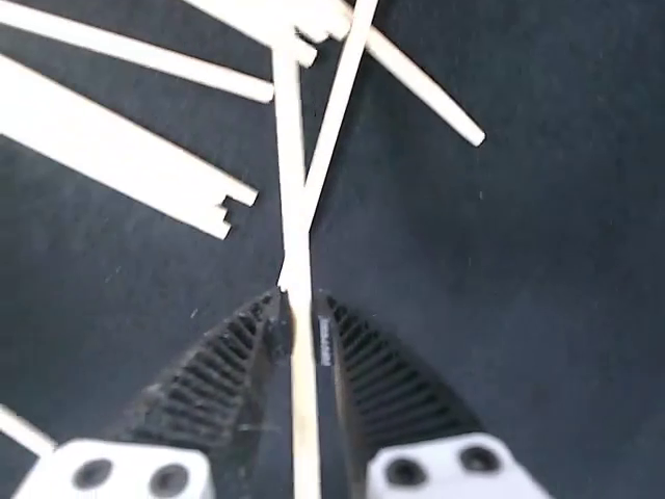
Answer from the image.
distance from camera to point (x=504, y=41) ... 16.1 cm
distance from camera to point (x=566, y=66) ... 16.3 cm
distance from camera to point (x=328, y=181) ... 17.5 cm
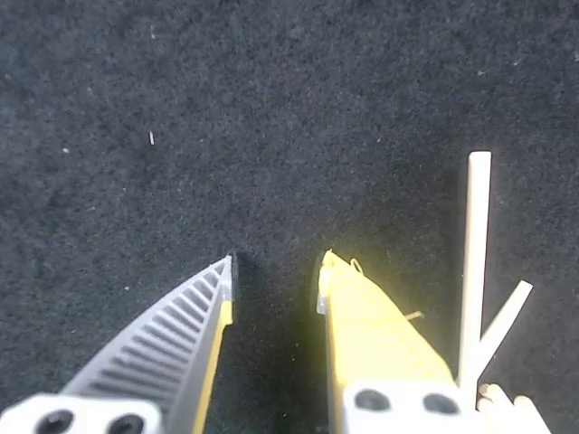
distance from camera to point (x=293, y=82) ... 13.3 cm
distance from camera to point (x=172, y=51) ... 12.9 cm
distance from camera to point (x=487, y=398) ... 15.1 cm
